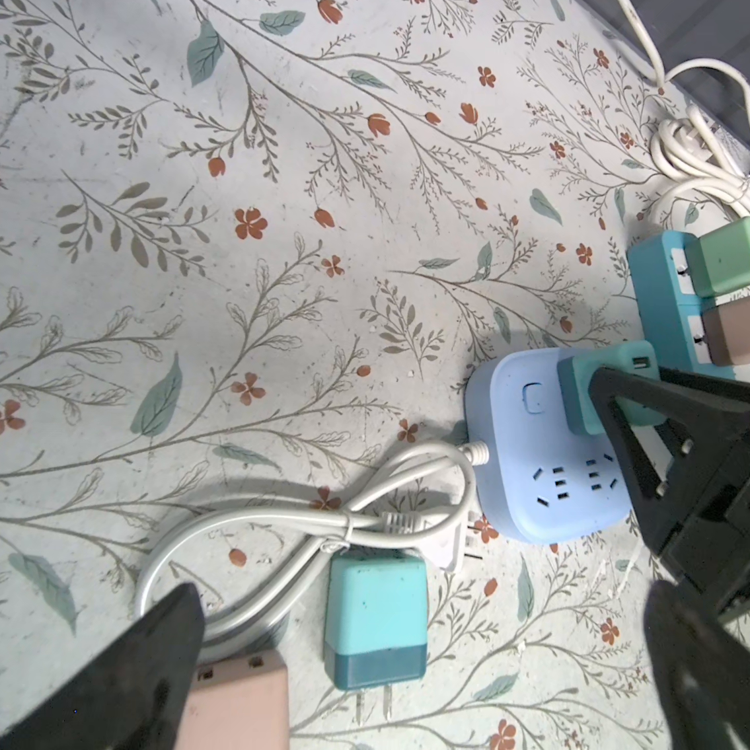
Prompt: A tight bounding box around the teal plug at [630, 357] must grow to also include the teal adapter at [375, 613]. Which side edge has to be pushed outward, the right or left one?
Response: Left

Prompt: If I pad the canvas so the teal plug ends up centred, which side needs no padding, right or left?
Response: Left

